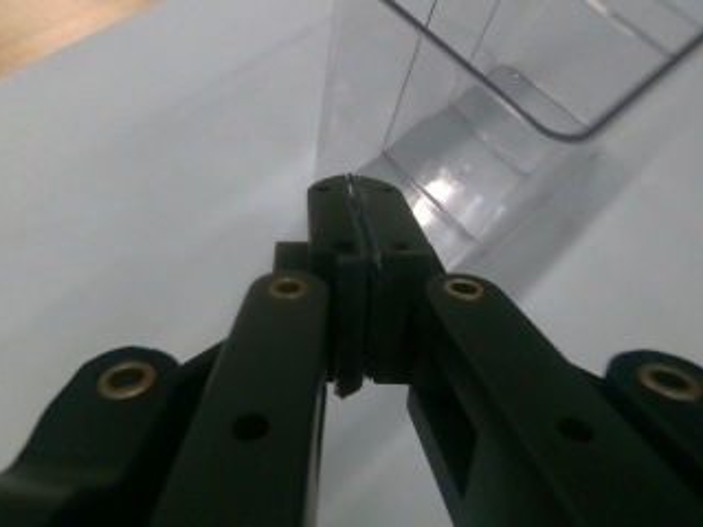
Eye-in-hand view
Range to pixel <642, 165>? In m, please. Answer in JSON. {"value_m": 0.208}
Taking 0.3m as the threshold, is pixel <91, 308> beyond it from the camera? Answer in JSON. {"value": false}
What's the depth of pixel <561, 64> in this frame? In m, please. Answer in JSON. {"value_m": 0.217}
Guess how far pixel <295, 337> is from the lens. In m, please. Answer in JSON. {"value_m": 0.070}
